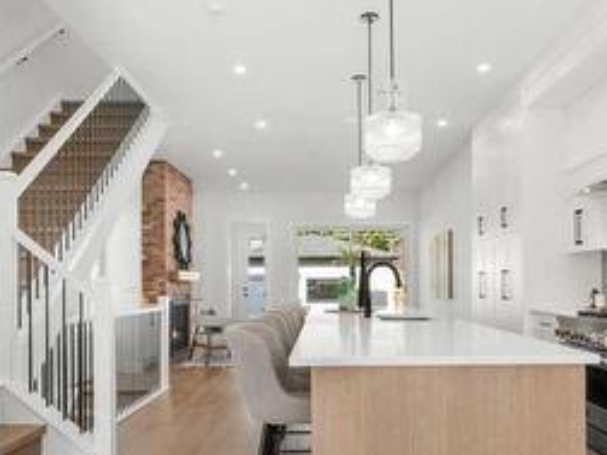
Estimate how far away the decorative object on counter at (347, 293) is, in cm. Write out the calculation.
Edges: (347, 276), (346, 312)
Physical size ≈ 29.0 cm
Size in the image = √((347 − 346)² + (312 − 276)²) = 36 px
Focal length ≈ 630 px
Distance from the camera = focal length × physical size / size in the image = 630 × 29.0 / 36 = 507.5 cm
